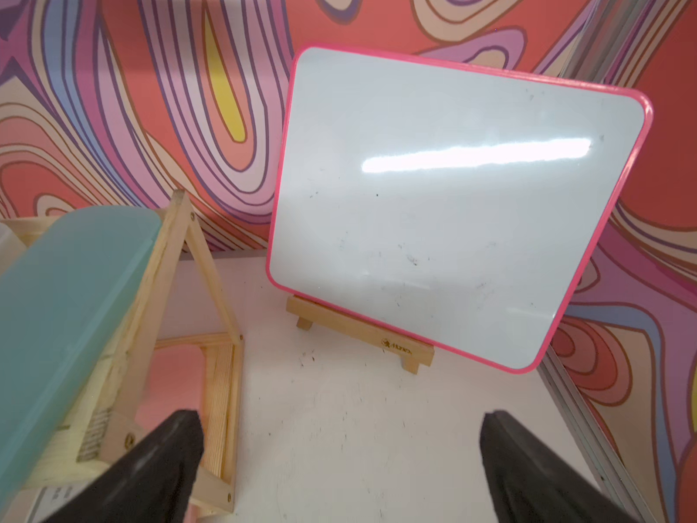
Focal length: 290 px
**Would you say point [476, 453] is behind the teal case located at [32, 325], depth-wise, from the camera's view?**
Yes

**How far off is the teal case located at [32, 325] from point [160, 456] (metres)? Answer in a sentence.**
The segment joining point [160, 456] and the teal case located at [32, 325] has a length of 0.139 m.

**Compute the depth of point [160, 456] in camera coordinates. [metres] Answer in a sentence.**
From the lens, point [160, 456] is about 0.075 m away.

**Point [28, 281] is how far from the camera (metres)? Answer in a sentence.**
The z-distance from the camera to point [28, 281] is 0.167 m.

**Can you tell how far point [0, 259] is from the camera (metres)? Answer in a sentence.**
Looking through the camera, point [0, 259] is about 0.201 m away.

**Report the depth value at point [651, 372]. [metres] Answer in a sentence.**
Point [651, 372] sits 0.316 m from the camera.

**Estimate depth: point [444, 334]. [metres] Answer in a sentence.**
Point [444, 334] appears at a camera distance of 0.350 m.

